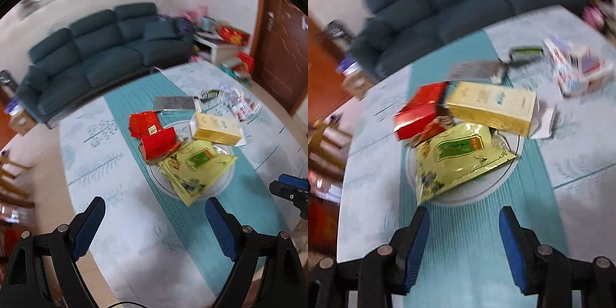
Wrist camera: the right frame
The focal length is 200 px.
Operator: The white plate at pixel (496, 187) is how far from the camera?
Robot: approximately 25.7 cm
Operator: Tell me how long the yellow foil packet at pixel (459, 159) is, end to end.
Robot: approximately 14.0 cm
